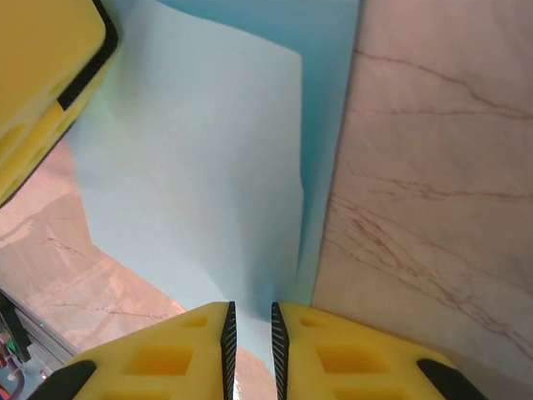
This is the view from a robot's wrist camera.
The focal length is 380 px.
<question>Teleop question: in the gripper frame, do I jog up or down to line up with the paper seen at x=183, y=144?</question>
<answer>up</answer>
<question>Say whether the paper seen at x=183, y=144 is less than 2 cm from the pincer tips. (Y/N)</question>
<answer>N</answer>
